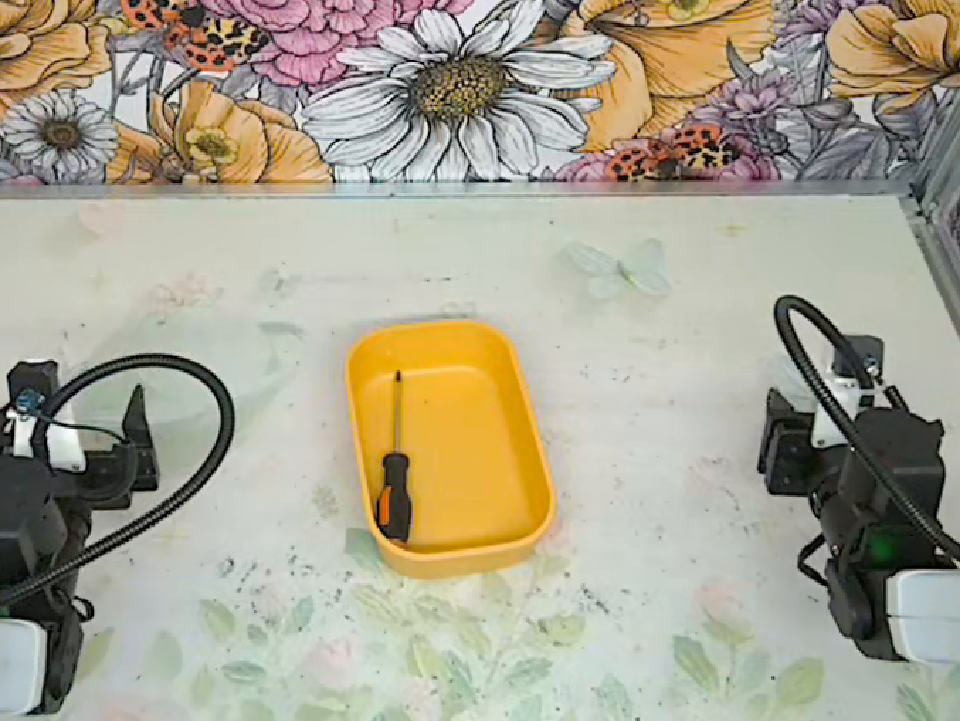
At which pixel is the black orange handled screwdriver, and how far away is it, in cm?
(394, 518), 94.5 cm
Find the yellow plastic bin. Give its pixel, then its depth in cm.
(455, 399), 105.6 cm
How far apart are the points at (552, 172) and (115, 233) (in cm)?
50.9
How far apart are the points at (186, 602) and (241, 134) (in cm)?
53.5
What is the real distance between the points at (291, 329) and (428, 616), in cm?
33.7
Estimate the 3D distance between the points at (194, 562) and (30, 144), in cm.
54.7
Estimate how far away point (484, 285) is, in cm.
115.6
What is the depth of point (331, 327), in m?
1.120
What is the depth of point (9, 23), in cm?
110.7
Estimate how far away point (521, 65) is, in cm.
115.1
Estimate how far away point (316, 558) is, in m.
0.952
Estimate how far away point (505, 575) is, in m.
0.937
